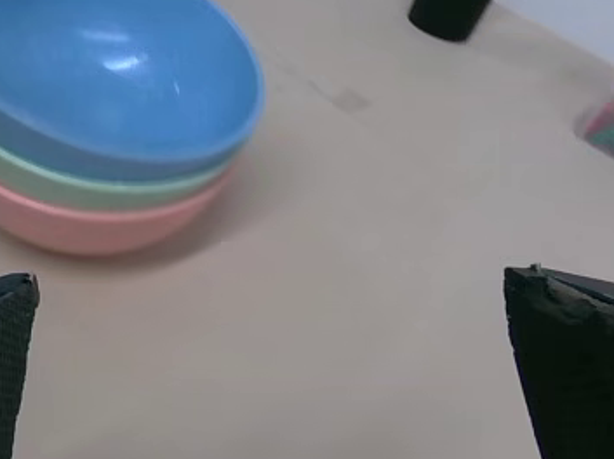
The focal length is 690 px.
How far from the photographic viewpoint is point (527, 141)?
0.53 metres

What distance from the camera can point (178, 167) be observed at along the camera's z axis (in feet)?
0.81

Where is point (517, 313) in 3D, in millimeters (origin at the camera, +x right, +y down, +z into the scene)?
(29, 12, 102)

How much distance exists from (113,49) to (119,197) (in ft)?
0.42

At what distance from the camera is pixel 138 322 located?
273 mm

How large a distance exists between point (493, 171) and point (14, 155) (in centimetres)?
33.3

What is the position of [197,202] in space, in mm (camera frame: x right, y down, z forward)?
(-45, -11, 278)

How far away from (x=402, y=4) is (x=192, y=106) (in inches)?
15.57

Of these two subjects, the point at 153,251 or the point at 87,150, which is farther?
the point at 153,251

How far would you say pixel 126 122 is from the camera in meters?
0.33

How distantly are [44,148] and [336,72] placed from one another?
311mm

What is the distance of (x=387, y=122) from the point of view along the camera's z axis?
476 mm

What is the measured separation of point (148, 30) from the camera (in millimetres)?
343

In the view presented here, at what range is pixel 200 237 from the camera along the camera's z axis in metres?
0.32

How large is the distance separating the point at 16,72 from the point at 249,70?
110 millimetres

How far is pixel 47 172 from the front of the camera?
0.23 meters

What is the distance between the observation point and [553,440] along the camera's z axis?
3.54 inches

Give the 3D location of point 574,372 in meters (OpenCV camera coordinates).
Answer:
(0.031, 0.017, 0.085)

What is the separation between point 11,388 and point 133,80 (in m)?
0.28
